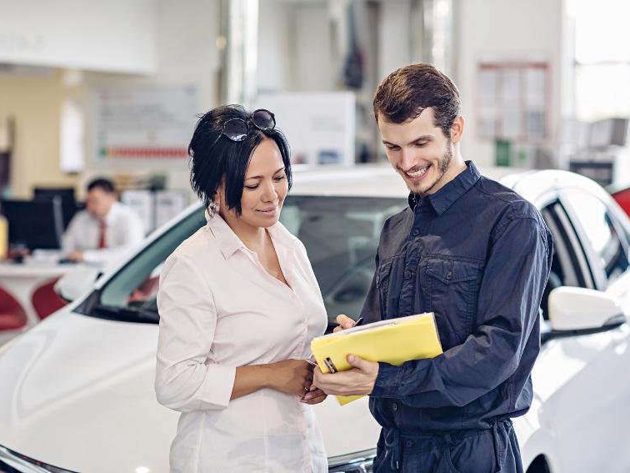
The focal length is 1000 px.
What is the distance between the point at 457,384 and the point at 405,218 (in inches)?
15.1

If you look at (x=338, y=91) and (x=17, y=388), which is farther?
(x=338, y=91)

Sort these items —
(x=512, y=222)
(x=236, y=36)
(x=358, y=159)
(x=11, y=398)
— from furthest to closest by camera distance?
(x=358, y=159)
(x=236, y=36)
(x=11, y=398)
(x=512, y=222)

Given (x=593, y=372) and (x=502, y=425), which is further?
(x=593, y=372)

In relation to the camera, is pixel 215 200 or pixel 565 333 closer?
pixel 215 200

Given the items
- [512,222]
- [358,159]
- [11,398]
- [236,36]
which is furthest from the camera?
[358,159]

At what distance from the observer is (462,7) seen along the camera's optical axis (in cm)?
858

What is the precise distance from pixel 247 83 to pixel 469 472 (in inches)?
260

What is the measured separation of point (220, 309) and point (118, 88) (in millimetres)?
7038

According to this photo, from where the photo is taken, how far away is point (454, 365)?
65.6 inches

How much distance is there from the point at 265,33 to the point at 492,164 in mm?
2752

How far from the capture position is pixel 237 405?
1.79 m

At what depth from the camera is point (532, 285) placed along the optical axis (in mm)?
1701

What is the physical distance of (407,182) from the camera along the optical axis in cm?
178

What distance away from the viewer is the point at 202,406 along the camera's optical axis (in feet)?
5.76

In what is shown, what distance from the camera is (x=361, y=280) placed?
2.84 meters

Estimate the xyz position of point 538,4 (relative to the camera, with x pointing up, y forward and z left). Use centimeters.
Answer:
(196, 845, -189)

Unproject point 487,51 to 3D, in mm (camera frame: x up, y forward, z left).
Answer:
(1580, 8543, -1476)

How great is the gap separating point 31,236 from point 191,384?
221 inches

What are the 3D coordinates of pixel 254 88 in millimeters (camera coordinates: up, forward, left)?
(1197, 8090, 488)

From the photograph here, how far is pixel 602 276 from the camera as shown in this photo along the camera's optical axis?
10.3ft

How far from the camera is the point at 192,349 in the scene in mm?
1728

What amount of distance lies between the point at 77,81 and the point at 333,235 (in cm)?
808
